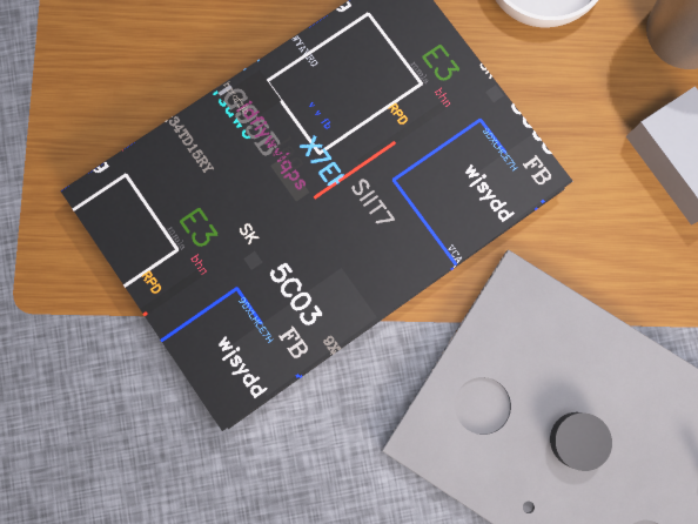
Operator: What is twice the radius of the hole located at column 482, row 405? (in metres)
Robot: 0.032 meters
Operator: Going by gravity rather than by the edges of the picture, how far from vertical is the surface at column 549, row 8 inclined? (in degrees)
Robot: 90°
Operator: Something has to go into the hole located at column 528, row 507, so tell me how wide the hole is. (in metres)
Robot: 0.007 meters
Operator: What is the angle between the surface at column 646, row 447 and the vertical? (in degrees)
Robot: 90°
